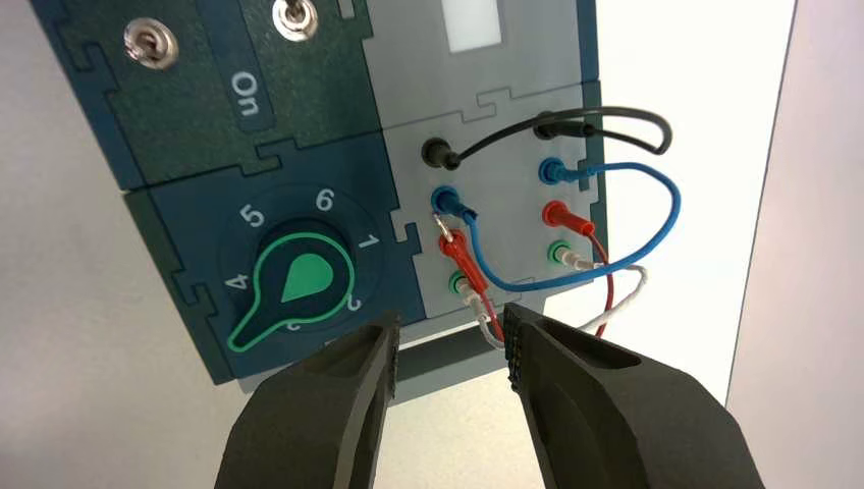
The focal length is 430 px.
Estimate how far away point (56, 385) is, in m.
0.28
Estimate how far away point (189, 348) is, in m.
0.29
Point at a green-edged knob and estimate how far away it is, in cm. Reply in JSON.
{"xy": [304, 281], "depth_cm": 18.5}
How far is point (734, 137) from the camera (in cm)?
32.4
